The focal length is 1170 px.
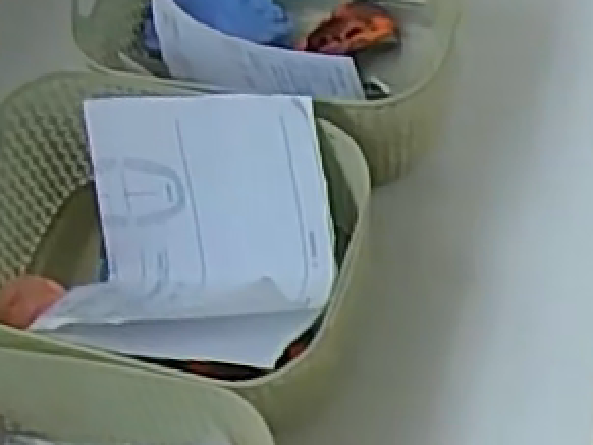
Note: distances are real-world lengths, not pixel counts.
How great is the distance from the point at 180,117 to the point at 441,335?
15.6 cm

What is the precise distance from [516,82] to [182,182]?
17.4 cm

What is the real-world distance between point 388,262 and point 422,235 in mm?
21

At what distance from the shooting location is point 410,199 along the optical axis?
0.553 m

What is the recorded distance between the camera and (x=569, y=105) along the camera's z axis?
56.1 cm

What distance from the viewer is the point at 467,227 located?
54.9 cm

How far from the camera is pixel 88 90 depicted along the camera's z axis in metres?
0.504

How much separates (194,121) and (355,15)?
4.84 inches

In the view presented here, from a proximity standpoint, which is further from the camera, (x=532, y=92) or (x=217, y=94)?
(x=532, y=92)

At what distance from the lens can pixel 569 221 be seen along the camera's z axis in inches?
21.59

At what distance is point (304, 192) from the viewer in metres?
0.484

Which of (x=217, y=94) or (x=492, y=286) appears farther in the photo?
(x=492, y=286)

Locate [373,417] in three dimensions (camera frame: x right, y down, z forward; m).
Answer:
(0.034, 0.085, 0.518)

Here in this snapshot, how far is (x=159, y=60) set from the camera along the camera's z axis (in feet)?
1.851

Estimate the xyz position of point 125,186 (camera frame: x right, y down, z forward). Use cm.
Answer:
(-7.4, -1.6, 51.0)

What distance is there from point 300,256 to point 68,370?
0.108 meters

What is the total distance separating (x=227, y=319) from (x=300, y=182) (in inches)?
2.55

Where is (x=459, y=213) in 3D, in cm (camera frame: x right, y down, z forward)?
(7.7, -0.4, 55.0)

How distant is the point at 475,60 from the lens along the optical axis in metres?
0.560

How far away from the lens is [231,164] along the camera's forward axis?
0.490 m
